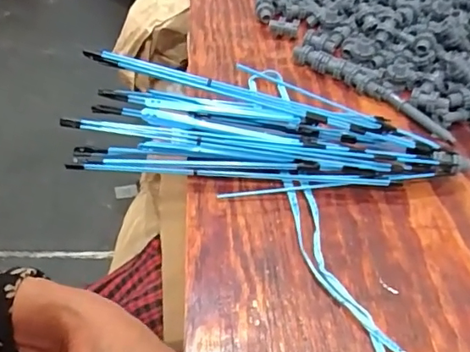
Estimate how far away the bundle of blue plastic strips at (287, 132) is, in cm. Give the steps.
Opposite edges: (92, 112), (464, 167)
Real span ≈ 34.2 cm
Span in the image = sqrt((464 - 92)^2 + (167 - 112)^2) = 376 px
Focal length ≈ 520 px
Distance = focal length * real span / span in the image = 520 * 34.2 / 376 = 47.3 cm
